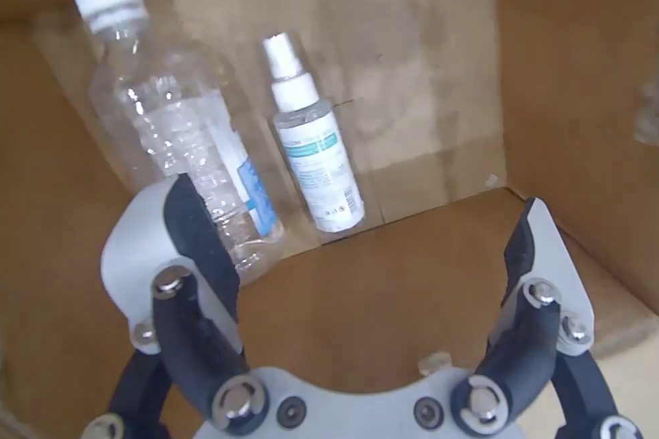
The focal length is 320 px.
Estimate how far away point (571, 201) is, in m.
0.20
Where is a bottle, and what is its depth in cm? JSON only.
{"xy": [155, 94], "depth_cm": 16.6}
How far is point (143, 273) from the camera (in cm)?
8.2
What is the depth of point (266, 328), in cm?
21.3
